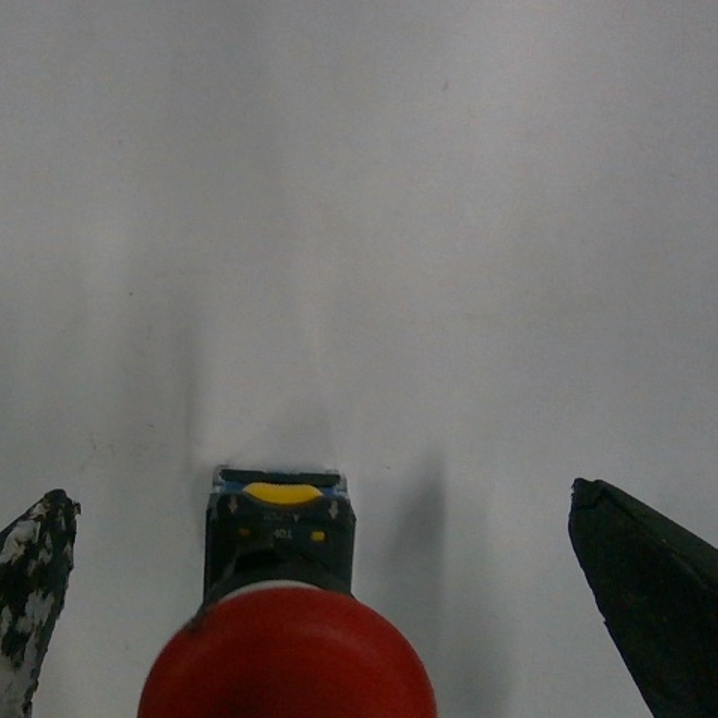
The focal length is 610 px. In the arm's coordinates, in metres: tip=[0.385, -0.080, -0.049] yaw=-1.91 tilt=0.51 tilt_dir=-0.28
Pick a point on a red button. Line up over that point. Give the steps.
Red button: pixel (285, 666)
Where the gripper would land: (321, 473)
Gap right in the image ≈ -0.006 m
Gap up in the image ≈ -0.011 m
Image right, in the arm's axes = (cos(yaw), sin(yaw)) = (cos(-1.91), sin(-1.91)) = (-0.333, -0.943)
Image up, in the arm's axes = (-sin(yaw), cos(yaw)) = (0.943, -0.333)
Move = gap right × image right + gap up × image up = -0.006 × (-0.333, -0.943) + (-0.011) × (0.943, -0.333) = (-0.008, 0.009) m
Goal = tip + move = (0.385, -0.080) + (-0.008, 0.009) = (0.377, -0.071) m
Length of the move = √((-0.008)² + 0.009²) = 0.012 m
Lined up before the move (within 0.02 m)? 0.012 < 0.02, so yes
